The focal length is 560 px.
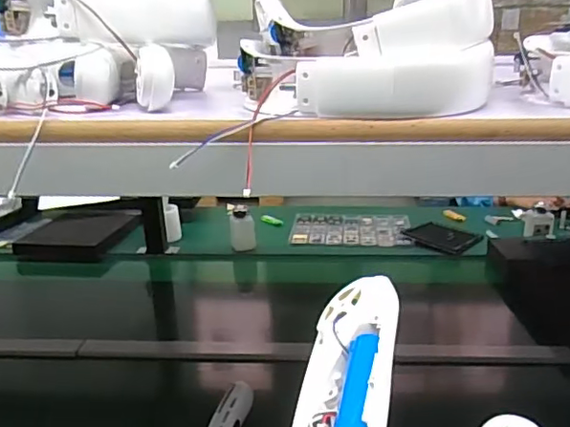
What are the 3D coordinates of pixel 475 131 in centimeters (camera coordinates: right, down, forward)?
(13.7, -5.9, 40.1)

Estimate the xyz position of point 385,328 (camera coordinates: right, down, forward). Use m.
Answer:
(0.052, 0.059, 0.284)

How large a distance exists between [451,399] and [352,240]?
1.735 ft

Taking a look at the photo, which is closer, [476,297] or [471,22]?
[471,22]

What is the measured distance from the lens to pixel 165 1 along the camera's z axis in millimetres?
508

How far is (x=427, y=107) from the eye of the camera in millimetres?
399

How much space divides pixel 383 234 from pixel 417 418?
56.5 cm

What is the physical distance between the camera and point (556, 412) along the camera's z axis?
3.225 ft

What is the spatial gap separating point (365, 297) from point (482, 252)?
117.0 cm

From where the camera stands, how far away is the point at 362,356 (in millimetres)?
271

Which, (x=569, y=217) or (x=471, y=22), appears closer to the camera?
(x=471, y=22)

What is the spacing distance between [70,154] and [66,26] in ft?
4.179

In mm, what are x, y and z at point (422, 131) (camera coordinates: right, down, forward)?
(99, -59, 406)

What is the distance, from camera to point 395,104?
0.397 meters

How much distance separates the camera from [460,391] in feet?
3.477

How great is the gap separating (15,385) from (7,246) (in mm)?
368

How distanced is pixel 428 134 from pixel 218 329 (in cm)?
118.2

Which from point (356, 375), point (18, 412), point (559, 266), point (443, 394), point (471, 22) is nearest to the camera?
point (356, 375)

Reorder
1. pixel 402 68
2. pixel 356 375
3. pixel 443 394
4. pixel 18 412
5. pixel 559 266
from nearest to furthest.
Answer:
1. pixel 356 375
2. pixel 402 68
3. pixel 443 394
4. pixel 559 266
5. pixel 18 412

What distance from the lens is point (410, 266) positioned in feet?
4.727

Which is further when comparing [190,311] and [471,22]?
[190,311]

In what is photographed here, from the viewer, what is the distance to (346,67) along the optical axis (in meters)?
0.400

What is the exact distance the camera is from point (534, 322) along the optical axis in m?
1.240
